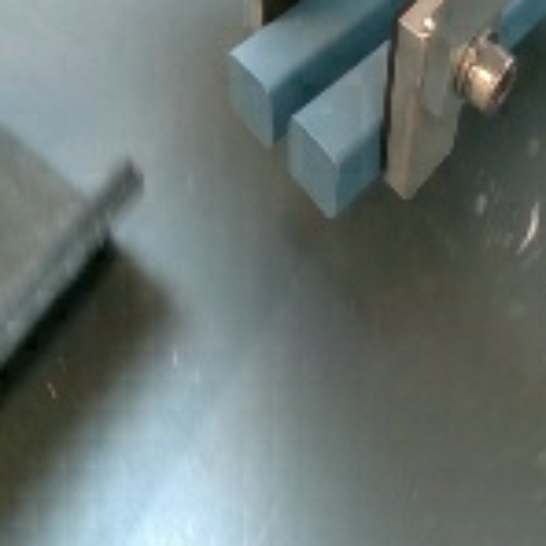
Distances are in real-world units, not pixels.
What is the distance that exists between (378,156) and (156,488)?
7.8 cm

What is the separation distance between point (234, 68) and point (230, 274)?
46mm

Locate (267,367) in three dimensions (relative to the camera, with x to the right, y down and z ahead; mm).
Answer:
(-1, 18, 153)

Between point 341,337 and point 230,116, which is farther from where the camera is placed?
point 230,116

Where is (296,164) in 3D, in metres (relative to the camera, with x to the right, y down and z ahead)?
(0.006, -0.019, 0.131)

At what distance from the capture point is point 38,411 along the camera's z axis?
0.497 ft

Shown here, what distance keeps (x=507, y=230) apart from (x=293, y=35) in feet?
0.258

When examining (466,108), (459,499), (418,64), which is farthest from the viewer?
(466,108)

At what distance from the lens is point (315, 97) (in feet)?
0.453

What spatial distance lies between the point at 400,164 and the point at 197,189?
0.248 ft

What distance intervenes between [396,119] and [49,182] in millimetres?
107

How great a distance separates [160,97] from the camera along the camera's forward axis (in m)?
0.195

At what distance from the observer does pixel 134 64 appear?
0.664 ft

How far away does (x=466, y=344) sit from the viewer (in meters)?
0.152

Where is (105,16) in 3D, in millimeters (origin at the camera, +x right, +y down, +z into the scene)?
(-62, -72, 213)

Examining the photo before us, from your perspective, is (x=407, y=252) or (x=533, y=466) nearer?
(x=533, y=466)

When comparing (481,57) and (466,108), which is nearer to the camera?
(481,57)

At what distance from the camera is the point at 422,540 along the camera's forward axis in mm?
133

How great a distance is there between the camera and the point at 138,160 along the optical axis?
0.604ft

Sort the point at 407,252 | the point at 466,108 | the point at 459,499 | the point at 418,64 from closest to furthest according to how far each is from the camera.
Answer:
the point at 418,64 < the point at 459,499 < the point at 407,252 < the point at 466,108

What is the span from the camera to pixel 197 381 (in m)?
0.152

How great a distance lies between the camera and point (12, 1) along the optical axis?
219mm

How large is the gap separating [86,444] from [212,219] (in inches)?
2.25
